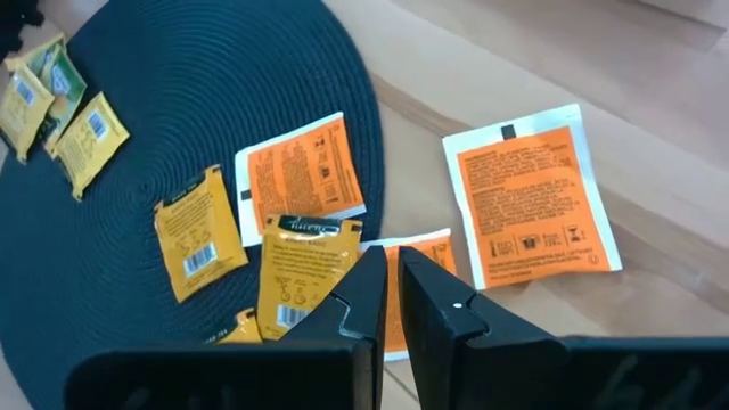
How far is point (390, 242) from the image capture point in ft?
0.676

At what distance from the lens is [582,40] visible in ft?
0.622

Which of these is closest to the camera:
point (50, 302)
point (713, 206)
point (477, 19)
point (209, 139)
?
point (713, 206)

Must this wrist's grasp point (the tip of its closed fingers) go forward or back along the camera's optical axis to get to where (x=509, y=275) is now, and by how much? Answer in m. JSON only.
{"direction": "forward", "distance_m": 0.071}

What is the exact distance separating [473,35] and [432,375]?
0.194 metres

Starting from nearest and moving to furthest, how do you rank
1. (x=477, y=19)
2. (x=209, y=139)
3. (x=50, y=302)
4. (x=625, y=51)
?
(x=625, y=51)
(x=477, y=19)
(x=209, y=139)
(x=50, y=302)

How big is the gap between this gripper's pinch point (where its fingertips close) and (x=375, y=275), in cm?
2.6

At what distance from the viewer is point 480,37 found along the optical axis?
209 millimetres

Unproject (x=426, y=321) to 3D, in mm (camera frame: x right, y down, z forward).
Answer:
(14, 25, 78)

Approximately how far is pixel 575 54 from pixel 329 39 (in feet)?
0.477

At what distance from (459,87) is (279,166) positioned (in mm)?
118

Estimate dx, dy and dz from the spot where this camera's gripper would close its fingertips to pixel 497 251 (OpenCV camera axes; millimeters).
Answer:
(57, 6, 76)

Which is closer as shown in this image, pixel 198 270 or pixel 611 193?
pixel 611 193

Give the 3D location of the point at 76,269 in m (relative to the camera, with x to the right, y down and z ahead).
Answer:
(-0.230, 0.055, 0.295)

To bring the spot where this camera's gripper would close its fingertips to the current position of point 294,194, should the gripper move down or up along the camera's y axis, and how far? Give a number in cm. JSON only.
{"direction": "up", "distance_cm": 2.3}

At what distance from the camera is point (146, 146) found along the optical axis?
289mm

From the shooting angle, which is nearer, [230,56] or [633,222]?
[633,222]

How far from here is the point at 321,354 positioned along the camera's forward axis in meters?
0.034

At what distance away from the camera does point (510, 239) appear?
18.4 cm

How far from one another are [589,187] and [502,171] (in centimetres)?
4.0

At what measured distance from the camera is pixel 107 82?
1.040 ft

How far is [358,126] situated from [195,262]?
0.461ft

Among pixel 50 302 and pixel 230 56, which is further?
pixel 50 302

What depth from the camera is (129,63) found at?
31.1 cm

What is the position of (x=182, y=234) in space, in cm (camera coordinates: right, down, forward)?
(-12.4, 2.2, 25.5)

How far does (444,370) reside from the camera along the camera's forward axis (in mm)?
69

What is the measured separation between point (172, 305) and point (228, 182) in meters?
0.094
